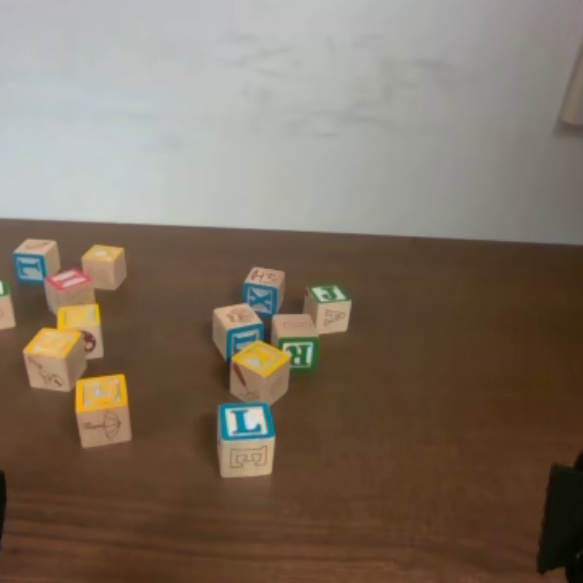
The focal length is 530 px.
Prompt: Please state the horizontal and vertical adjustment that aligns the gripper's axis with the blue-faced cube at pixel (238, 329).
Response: left: 1 centimeter, down: 12 centimeters

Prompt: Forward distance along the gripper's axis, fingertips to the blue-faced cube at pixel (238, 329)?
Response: 28 centimeters

